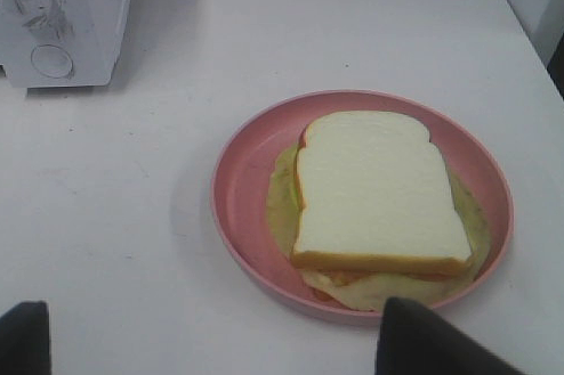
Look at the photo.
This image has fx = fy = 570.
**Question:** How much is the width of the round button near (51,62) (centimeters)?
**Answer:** Around 3.6 centimeters.

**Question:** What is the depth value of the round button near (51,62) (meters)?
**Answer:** Around 0.506 meters.

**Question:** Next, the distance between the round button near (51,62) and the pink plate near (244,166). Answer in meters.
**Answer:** Around 0.198 meters.

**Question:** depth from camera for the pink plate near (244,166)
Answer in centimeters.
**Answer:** Around 46.1 centimeters.

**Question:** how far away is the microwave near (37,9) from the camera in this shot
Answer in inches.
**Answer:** Around 17.6 inches.

